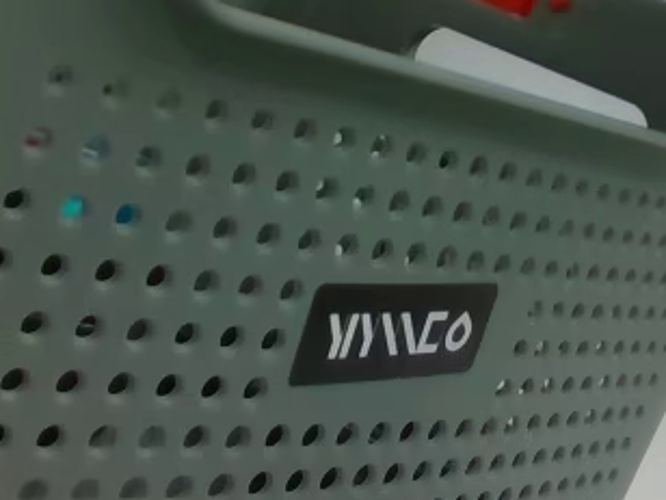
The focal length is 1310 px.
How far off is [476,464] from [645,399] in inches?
3.09

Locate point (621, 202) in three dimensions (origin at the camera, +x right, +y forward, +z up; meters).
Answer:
(0.069, 0.316, 0.011)

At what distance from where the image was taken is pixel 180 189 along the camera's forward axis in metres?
0.222

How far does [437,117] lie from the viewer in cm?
25.3

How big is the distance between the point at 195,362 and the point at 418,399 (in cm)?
6.7

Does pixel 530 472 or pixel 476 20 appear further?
pixel 476 20

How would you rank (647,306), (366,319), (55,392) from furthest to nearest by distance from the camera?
(647,306) → (366,319) → (55,392)

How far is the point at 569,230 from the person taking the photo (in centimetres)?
30.6

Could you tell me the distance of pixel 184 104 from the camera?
0.214 m

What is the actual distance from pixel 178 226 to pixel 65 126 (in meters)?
0.031

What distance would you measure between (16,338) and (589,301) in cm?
16.0

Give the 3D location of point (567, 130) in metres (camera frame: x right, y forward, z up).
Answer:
(0.050, 0.281, 0.026)

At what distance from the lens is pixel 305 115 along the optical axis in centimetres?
23.1

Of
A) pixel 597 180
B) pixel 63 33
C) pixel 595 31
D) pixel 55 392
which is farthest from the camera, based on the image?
pixel 595 31

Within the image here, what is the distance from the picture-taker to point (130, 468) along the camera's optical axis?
241 mm

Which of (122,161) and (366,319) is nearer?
(122,161)

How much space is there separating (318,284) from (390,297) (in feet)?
0.070

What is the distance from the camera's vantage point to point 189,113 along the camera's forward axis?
0.215 metres

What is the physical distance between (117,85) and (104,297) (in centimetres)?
3.8

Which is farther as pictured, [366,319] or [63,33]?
[366,319]

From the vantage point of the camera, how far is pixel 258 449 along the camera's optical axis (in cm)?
26.1

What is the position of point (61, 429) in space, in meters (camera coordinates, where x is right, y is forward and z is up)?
(-0.046, 0.228, -0.030)

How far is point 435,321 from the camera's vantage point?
0.924 ft
